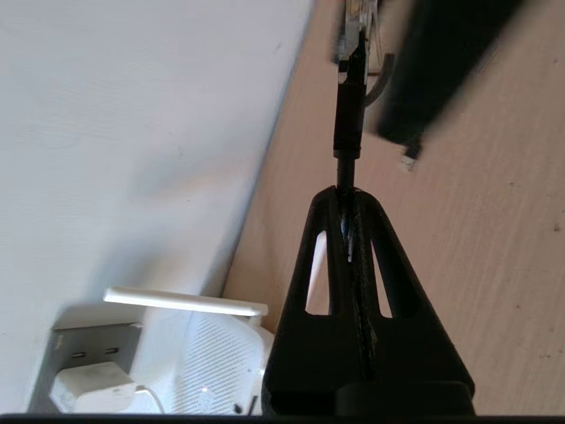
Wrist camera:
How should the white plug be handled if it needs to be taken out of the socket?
Grip the plug's body firmly and pull it straight out, without tugging on the cable.

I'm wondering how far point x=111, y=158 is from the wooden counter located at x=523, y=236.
approx. 389 mm

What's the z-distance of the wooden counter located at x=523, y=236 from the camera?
approx. 335 mm

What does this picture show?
A black gripper reaches over a light wood-toned surface beside a pale wall, with a white plug in a grey wall socket and a white perforated object nearby.

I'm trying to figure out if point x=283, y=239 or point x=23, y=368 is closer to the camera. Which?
point x=23, y=368

